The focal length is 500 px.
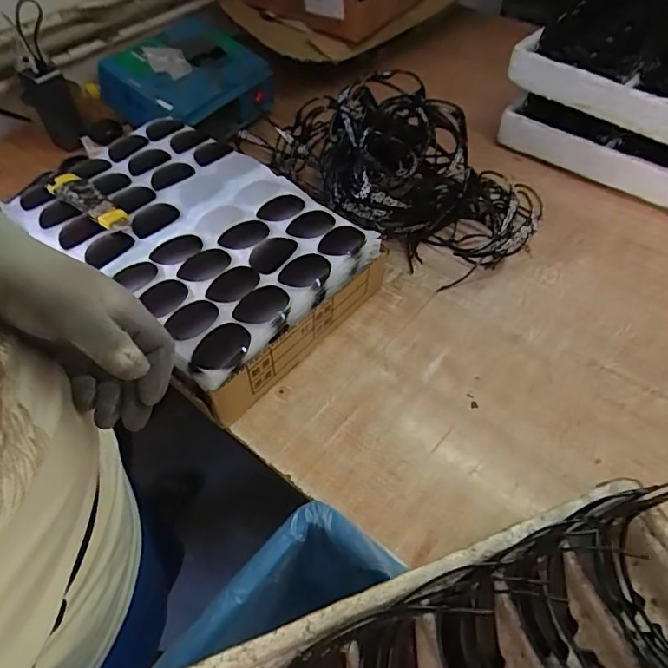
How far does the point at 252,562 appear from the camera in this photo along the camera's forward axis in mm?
461

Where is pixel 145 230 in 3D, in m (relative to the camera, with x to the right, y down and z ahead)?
(-0.235, -0.129, 0.621)

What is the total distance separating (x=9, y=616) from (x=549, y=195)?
86.4 centimetres

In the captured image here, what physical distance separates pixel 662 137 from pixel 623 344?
0.334 metres

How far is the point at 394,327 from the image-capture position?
654 mm

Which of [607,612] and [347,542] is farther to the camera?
[347,542]

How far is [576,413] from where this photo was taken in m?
0.571

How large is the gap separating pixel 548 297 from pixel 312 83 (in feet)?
2.079

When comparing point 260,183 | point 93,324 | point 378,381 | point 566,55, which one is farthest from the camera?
point 566,55

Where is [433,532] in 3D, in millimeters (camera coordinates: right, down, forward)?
(99, 197, 488)

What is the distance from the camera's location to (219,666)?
14.42 inches

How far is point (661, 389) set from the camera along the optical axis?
59.1 centimetres

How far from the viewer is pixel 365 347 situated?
0.630 meters

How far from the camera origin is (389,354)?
0.621 meters

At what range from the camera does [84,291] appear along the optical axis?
316 mm

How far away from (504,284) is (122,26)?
0.870 m

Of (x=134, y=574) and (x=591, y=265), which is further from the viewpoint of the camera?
(x=591, y=265)

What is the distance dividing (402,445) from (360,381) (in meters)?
0.095

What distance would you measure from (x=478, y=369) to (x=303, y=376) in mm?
217

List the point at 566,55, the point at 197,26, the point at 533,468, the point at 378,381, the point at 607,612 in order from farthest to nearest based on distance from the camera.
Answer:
the point at 197,26, the point at 566,55, the point at 378,381, the point at 533,468, the point at 607,612

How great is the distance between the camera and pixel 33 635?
33.7 cm

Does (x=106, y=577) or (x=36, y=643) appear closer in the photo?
(x=36, y=643)

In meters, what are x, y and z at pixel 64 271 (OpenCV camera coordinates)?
(-0.174, -0.040, 0.322)
